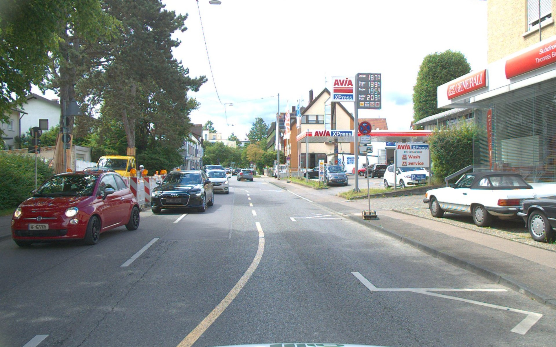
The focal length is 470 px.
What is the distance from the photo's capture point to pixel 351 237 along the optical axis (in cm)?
1099

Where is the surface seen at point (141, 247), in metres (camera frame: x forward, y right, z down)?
(8.93, -2.70, 1.40)

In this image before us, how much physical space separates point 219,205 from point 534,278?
14.5 metres

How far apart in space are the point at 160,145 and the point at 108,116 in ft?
25.5

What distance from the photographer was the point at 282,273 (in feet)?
22.8

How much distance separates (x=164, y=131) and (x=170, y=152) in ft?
27.0

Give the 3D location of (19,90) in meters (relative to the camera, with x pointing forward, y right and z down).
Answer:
(14.98, -8.42, -2.45)

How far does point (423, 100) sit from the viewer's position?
237 ft

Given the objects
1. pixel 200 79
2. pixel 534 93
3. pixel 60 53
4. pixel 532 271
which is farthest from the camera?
pixel 200 79

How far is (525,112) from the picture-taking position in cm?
1575

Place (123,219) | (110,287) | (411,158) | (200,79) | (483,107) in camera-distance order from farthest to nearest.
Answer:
(200,79)
(411,158)
(483,107)
(123,219)
(110,287)

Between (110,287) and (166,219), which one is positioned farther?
(166,219)

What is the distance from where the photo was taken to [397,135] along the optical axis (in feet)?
150

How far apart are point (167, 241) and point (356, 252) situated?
3938 mm

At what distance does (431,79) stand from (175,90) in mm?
54038

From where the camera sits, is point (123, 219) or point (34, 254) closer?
point (34, 254)

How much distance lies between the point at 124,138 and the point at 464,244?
46102 mm

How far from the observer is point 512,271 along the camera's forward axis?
6.81 meters

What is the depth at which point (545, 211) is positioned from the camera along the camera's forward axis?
9188 millimetres

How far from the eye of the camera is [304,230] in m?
11.9

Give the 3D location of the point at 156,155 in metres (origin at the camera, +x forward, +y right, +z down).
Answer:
(51.28, -13.78, -1.64)

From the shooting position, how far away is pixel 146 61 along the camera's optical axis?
22910 millimetres

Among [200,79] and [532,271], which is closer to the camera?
[532,271]
